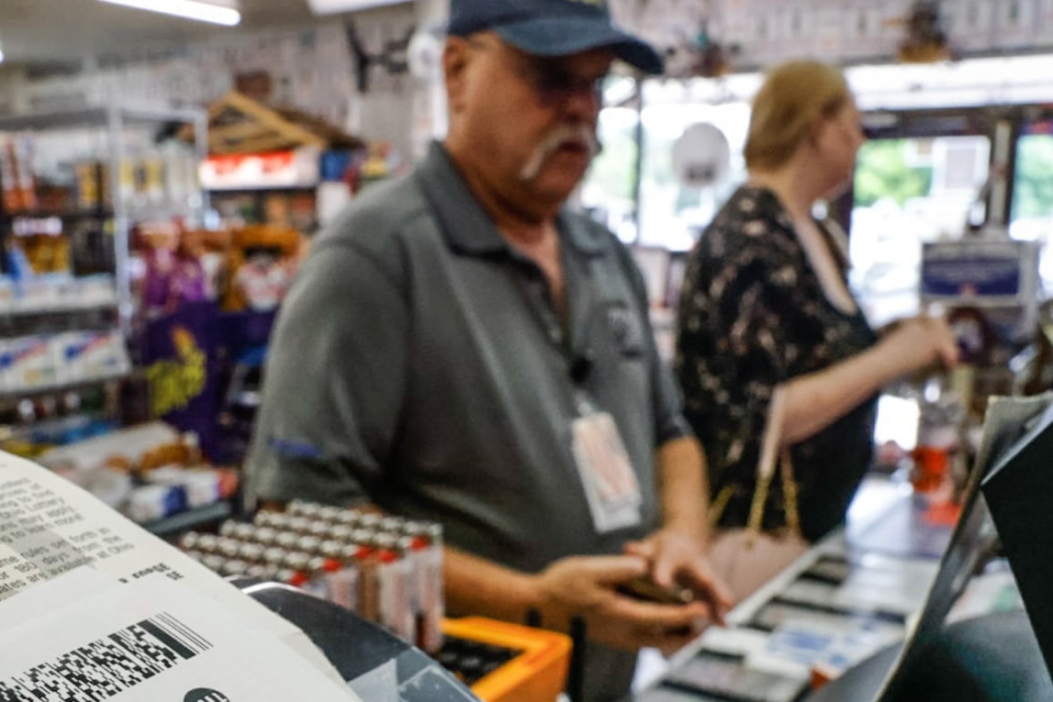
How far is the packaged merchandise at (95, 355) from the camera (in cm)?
463.7
